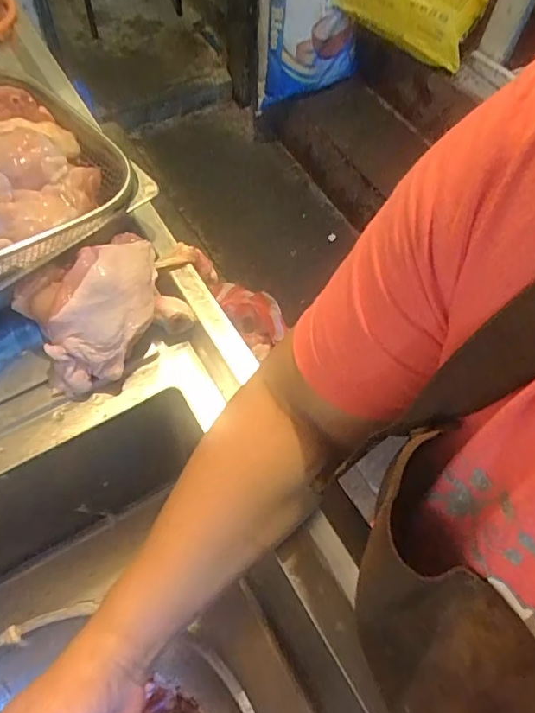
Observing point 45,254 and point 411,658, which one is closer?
point 411,658

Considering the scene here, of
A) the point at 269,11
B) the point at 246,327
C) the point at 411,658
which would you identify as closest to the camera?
the point at 411,658

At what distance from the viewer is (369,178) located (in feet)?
5.58

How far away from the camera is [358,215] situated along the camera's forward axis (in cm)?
170.9

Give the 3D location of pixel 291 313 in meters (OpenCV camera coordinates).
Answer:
(0.074, -0.133, 1.502)

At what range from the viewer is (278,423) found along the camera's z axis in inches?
12.83

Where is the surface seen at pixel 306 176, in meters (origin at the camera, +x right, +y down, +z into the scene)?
(0.150, -0.694, 1.880)

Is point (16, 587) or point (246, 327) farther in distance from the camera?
point (246, 327)

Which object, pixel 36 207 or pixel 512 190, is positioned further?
pixel 36 207

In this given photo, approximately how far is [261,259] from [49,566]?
128.3 cm

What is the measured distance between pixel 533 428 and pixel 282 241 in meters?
1.56

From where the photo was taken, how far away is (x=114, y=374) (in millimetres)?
404

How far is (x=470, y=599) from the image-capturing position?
0.23 metres

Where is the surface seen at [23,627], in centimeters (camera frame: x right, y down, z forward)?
(-21.1, 23.5, 43.1)

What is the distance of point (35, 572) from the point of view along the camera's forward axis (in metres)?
0.52

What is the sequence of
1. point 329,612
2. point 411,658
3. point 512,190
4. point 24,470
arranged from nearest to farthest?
point 512,190, point 411,658, point 329,612, point 24,470

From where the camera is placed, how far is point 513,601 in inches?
8.58

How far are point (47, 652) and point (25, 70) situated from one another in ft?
2.19

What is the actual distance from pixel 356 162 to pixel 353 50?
1.187 ft

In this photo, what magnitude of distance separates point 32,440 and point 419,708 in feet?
1.05

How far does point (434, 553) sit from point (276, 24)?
67.38 inches

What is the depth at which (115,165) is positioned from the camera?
47.5 centimetres

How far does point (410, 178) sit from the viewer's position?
0.23m
